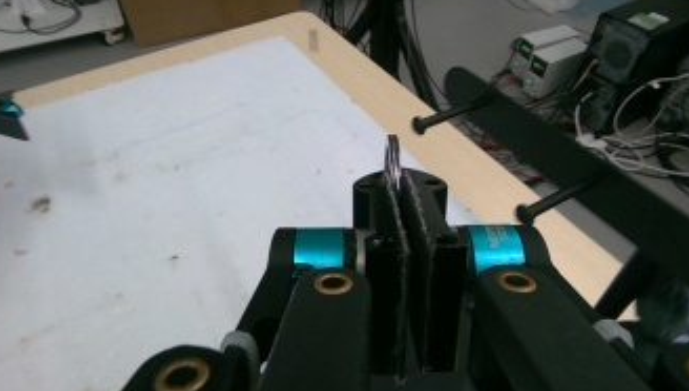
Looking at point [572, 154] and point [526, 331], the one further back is point [572, 154].
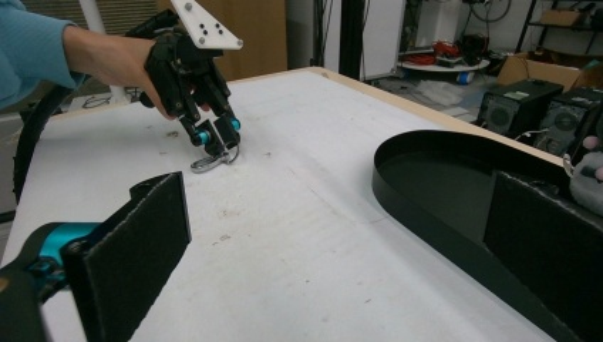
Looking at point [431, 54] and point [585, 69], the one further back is point [431, 54].
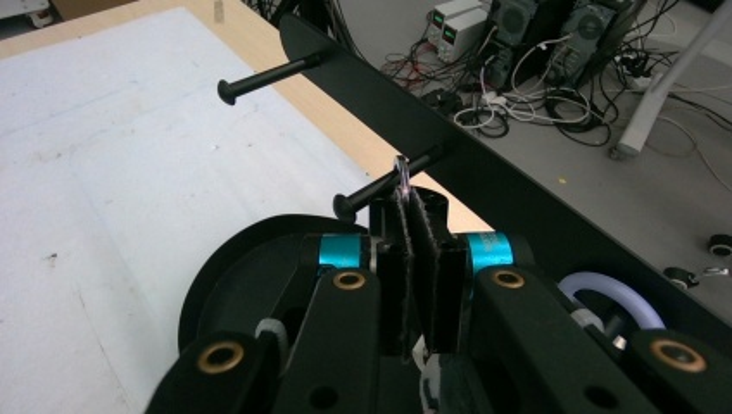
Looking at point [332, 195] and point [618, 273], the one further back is point [332, 195].
